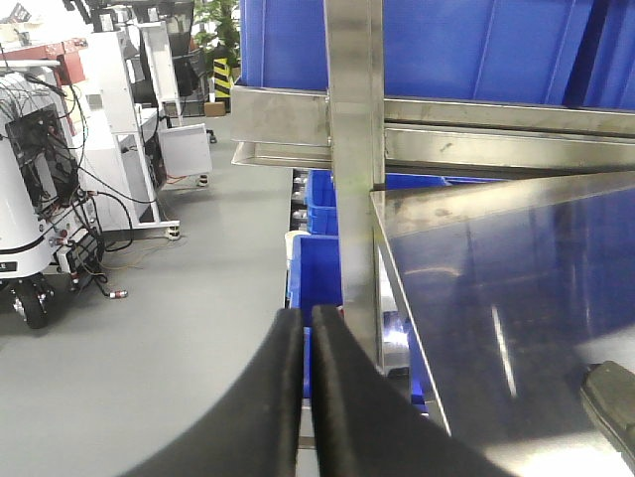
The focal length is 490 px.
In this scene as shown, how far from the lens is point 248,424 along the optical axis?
0.236 ft

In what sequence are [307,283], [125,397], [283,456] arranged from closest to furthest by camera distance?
1. [283,456]
2. [307,283]
3. [125,397]

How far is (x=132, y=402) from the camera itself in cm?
138.8

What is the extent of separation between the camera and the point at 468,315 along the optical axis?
1.201 ft

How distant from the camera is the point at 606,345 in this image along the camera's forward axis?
1.060ft

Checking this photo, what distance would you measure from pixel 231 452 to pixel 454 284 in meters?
0.366

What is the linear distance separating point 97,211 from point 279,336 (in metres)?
2.284

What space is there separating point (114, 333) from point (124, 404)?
35.9cm

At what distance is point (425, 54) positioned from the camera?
64.5 centimetres

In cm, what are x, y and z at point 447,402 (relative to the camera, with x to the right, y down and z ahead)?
(8.5, 11.0, 29.5)

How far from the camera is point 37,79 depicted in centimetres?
166.5

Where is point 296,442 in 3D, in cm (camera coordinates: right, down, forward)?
(-0.2, 3.7, 8.2)

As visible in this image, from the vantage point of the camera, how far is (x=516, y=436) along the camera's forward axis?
10.50 inches

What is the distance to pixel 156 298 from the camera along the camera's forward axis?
6.111 feet

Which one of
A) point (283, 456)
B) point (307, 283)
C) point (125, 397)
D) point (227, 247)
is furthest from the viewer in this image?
point (227, 247)

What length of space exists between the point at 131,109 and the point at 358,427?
7.277 feet

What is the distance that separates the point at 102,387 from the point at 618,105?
144.7cm

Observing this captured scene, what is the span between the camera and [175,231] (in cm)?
230.1

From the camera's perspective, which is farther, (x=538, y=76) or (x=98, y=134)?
(x=98, y=134)

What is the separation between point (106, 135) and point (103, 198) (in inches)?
11.23

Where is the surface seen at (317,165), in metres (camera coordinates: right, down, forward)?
(0.015, -0.071, 0.660)

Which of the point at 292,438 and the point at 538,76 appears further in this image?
the point at 538,76

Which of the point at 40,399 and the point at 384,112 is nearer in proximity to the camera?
the point at 384,112
